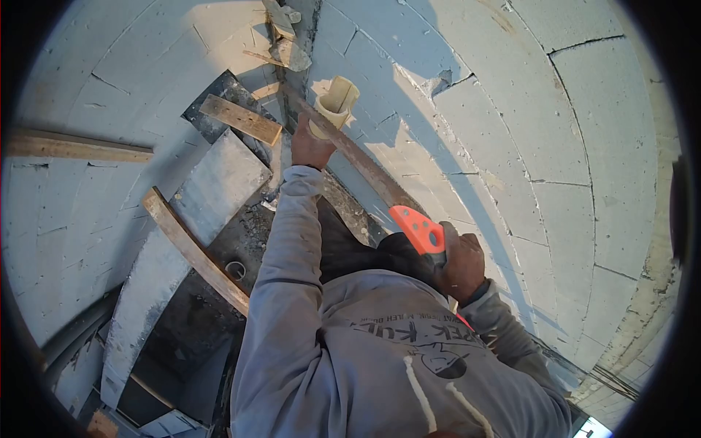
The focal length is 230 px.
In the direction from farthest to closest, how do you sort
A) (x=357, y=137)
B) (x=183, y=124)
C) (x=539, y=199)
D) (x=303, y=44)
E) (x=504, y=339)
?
(x=357, y=137), (x=183, y=124), (x=303, y=44), (x=539, y=199), (x=504, y=339)

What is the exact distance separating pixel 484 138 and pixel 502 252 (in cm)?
62.4

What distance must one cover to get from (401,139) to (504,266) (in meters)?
0.820

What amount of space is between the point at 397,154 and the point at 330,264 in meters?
0.740

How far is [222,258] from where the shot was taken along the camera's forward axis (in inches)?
106.75

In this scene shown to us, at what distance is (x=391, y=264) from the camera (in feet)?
1.830

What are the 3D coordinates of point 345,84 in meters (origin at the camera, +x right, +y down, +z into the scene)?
(0.001, -0.220, 0.338)

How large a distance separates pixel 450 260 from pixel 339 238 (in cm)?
33.2

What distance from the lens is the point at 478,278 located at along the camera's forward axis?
0.299 metres

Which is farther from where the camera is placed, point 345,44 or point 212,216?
point 212,216

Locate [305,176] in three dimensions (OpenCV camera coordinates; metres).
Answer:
(-0.066, -0.063, 0.377)

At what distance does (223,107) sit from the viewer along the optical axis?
844 mm

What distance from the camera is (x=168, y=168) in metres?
1.039

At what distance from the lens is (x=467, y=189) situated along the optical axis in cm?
77.0

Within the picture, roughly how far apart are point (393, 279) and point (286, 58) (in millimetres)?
1020

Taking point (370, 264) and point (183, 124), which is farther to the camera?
point (183, 124)

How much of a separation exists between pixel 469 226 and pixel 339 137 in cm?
90.0

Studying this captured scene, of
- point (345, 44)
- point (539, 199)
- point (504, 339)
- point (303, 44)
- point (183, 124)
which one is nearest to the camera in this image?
point (504, 339)

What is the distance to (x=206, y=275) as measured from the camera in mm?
880

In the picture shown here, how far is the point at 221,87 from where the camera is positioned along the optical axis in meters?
0.869

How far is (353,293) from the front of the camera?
45.7 cm

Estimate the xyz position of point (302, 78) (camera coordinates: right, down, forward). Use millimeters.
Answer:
(-244, -778, 1118)

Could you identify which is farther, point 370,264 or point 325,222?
point 325,222
